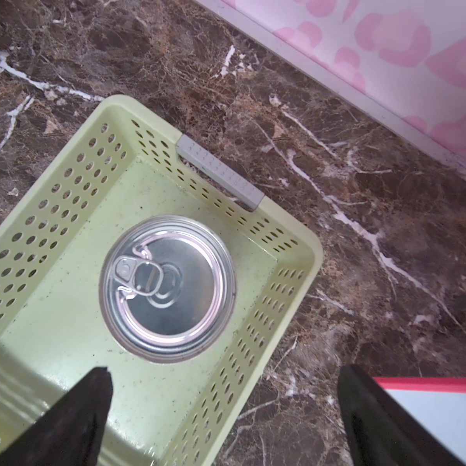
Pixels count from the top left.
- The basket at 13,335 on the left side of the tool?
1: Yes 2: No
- 1
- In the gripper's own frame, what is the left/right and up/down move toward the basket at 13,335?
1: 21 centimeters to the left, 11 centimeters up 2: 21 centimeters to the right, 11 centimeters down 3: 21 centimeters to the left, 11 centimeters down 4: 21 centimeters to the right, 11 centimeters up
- 3
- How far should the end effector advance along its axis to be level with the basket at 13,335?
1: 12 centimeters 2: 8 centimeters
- 1
